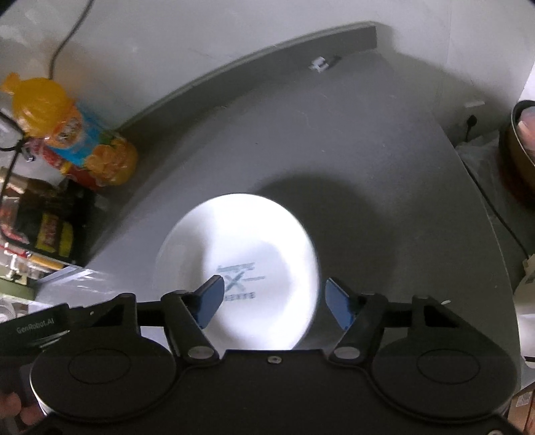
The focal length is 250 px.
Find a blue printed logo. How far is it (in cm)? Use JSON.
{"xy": [234, 281], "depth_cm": 23.4}
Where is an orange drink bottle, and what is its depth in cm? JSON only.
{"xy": [77, 133], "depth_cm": 24.4}
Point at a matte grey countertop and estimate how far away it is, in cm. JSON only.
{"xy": [385, 187], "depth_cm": 22.2}
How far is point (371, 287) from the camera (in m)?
0.197
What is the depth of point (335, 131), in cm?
26.2
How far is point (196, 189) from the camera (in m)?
0.297
